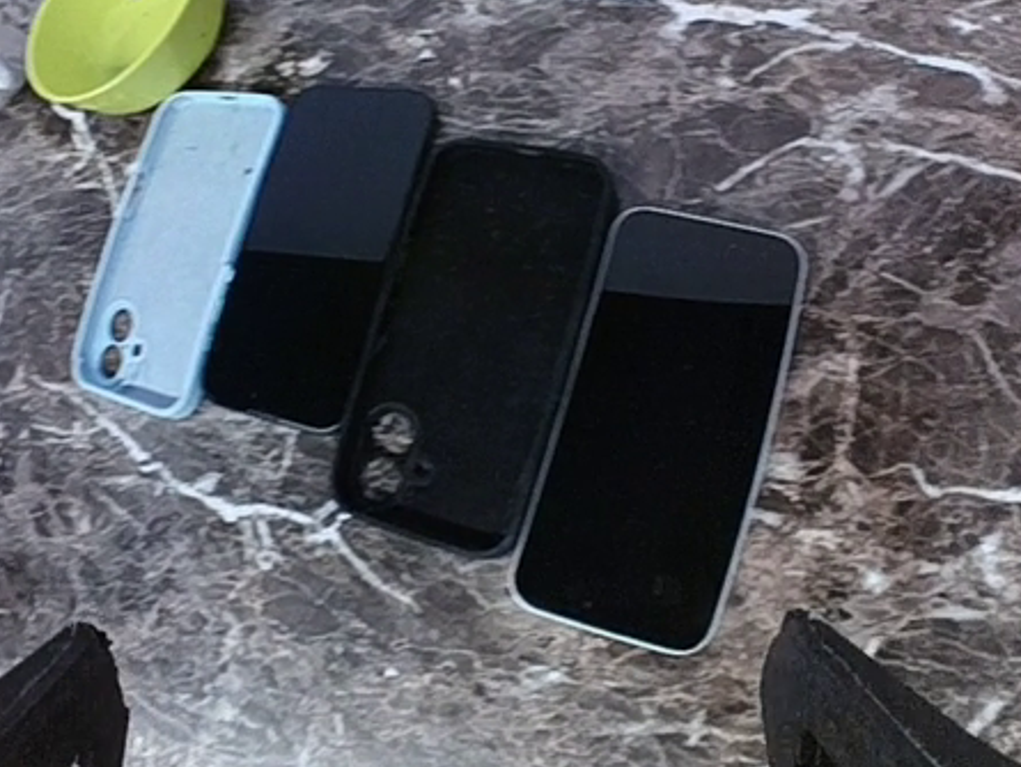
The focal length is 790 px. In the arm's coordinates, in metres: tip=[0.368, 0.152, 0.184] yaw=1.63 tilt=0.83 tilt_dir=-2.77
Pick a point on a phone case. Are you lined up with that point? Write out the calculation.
Phone case: at (175, 237)
Where the gripper would land if lowered straight down: (605, 595)
Offset right in the image ≈ -0.186 m
Offset up in the image ≈ 0.151 m
Image right, in the arm's axes = (cos(yaw), sin(yaw)) = (cos(1.63), sin(1.63)) = (-0.059, 0.998)
Image up, in the arm's axes = (-sin(yaw), cos(yaw)) = (-0.998, -0.059)
Move = offset right × image right + offset up × image up = -0.186 × (-0.059, 0.998) + 0.151 × (-0.998, -0.059) = (-0.140, -0.195) m
New position = tip + move = (0.368, 0.152) + (-0.140, -0.195) = (0.228, -0.043) m
Distance to move = √((-0.140)² + (-0.195)²) = 0.240 m
Lined up (within 0.02 m)? 0.240 ≥ 0.02, so no
